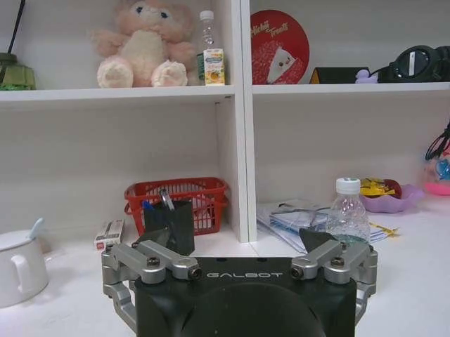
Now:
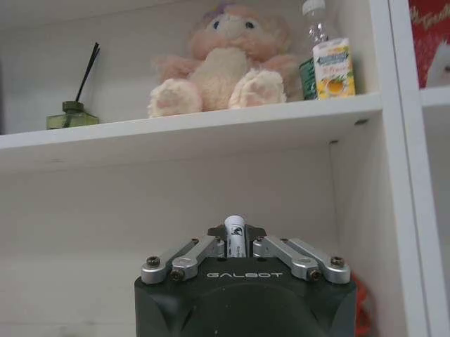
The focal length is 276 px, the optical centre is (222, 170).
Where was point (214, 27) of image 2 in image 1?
[137, 12]
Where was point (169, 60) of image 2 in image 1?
[103, 33]
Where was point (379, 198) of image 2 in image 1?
[233, 138]
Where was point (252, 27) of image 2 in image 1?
[166, 16]
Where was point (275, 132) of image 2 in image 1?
[180, 99]
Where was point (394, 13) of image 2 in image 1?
[243, 42]
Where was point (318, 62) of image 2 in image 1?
[206, 60]
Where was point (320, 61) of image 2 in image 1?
[207, 60]
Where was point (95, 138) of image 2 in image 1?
[65, 99]
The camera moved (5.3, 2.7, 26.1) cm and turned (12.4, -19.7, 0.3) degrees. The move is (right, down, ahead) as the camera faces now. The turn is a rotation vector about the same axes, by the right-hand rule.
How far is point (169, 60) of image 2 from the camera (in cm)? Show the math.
In image 1: (103, 33)
Lens distortion: small
Without the rotation = (103, 33) rotated by (-12.4, 19.7, -0.3) degrees = (209, 109)
Disparity in y = 109 - 60 = 49 px
Pixels from centre = 109 - 170 = -61 px
Depth = (focal length × move down - pixels from centre × move ahead) / disparity = (276 × 2.7 - (-61) × 26.1) / 49 = (745.2 - (-1592.1)) / 49 = 2337.3 / 49 = 47.7 cm
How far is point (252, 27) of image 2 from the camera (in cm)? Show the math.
In image 1: (166, 16)
Lens distortion: small
Without the rotation = (166, 16) rotated by (-12.4, 19.7, -0.3) degrees = (262, 88)
Disparity in y = 88 - 27 = 61 px
Pixels from centre = 88 - 170 = -82 px
Depth = (focal length × move down - pixels from centre × move ahead) / disparity = (276 × 2.7 - (-82) × 26.1) / 61 = (745.2 - (-2140.2)) / 61 = 2885.4 / 61 = 47.3 cm
